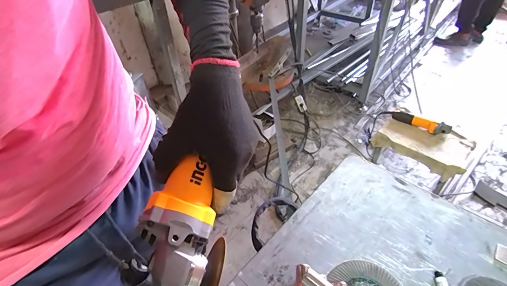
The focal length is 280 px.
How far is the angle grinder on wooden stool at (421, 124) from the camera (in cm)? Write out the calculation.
Edge pixels: (391, 115), (450, 132)
Real size across the view: about 31.6 cm
Apparent size = sqrt((450 - 391)^2 + (132 - 115)^2) = 61 px
Distance = focal length * real size / apparent size = 280 * 31.6 / 61 = 145.0 cm
